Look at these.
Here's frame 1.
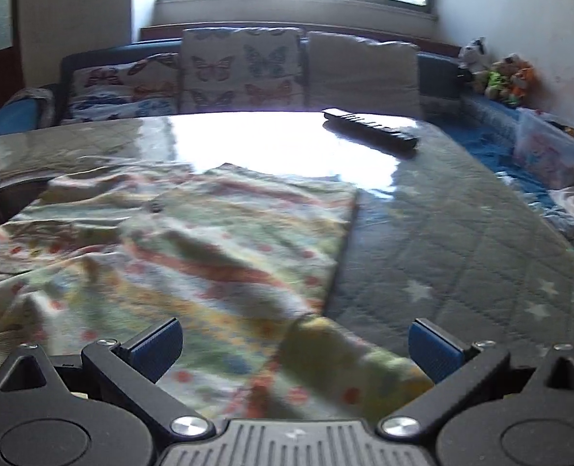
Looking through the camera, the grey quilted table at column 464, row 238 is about 30.2 centimeters away.
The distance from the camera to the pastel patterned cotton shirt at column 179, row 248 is 26.2 centimeters.
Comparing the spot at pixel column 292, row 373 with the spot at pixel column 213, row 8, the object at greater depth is the spot at pixel column 213, row 8.
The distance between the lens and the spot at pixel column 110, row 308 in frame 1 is 20.7 centimeters.
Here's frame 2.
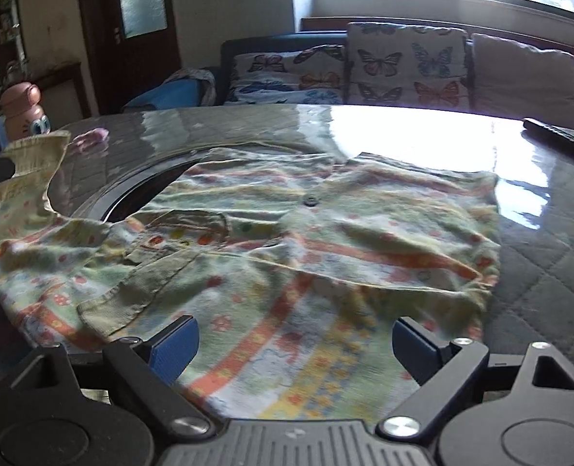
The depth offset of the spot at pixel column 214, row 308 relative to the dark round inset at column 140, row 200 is -17.4 centimeters.
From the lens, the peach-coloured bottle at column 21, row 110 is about 47.8 centimeters away.
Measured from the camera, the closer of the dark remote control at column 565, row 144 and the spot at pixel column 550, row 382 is the spot at pixel column 550, row 382.
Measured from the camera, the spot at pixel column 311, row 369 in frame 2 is 17.2 centimeters away.
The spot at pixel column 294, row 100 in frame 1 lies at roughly 169.4 centimeters from the camera.
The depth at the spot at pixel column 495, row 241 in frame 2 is 23.9 centimeters.
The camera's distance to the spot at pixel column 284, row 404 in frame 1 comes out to 16.6 centimeters.
